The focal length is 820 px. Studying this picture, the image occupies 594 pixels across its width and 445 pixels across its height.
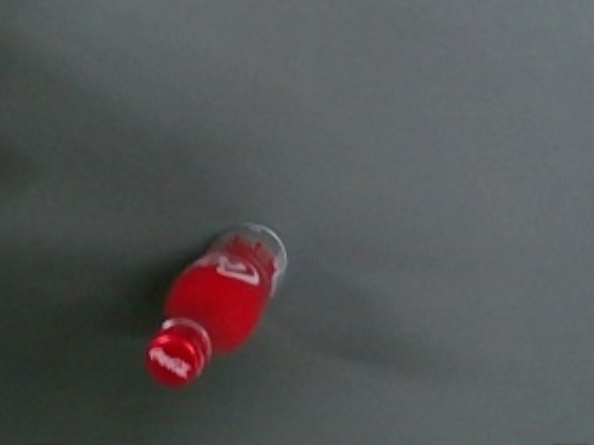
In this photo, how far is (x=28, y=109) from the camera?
0.58 metres

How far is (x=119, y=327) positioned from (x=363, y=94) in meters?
0.24

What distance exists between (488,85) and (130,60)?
0.24m

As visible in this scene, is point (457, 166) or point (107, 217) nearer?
point (457, 166)

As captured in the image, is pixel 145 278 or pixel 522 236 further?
pixel 145 278

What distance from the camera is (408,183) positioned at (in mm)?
558

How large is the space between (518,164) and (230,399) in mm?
267

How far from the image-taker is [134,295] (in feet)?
1.97

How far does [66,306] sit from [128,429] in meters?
0.10

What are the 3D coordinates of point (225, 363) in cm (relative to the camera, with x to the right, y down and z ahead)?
(-5.0, 10.1, 60.1)

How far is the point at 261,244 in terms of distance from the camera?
56.0 cm

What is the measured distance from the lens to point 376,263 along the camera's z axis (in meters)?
0.57

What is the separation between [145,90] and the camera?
1.861 ft

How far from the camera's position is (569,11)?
20.54 inches

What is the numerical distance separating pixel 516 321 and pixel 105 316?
0.29 meters

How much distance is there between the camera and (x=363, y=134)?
555mm

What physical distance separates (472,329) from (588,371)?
0.09m

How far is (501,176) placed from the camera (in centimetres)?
55.0

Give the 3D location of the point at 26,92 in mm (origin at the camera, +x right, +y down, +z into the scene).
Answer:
(-187, -91, 578)

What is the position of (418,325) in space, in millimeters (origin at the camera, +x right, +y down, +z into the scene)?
(87, 72, 578)
